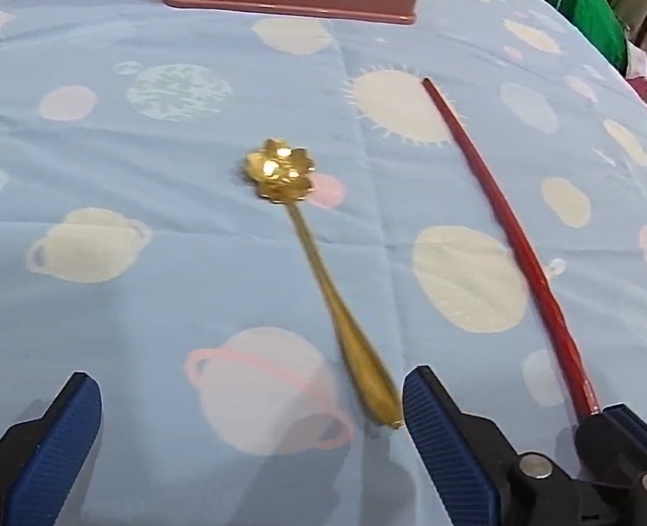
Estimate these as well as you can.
Of the point at (394, 334) and the blue tablecloth located at (96, 119), the one with the larger depth is the blue tablecloth located at (96, 119).
From the lens, the gold flower spoon located at (315, 271) is about 16.7 centimetres away.
The point at (518, 467) sits 7.9 centimetres from the camera.
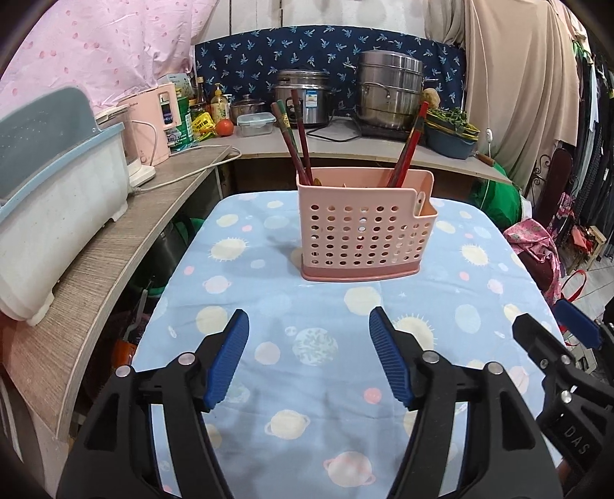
Of the pink perforated utensil holder located at (367, 227) and the stacked steel steamer located at (390, 94), the one with the larger depth is the stacked steel steamer.
From the lens, the point at (308, 77) is about 76.5 centimetres away.
The light blue cloth located at (315, 369) sits 23.9 centimetres from the camera.
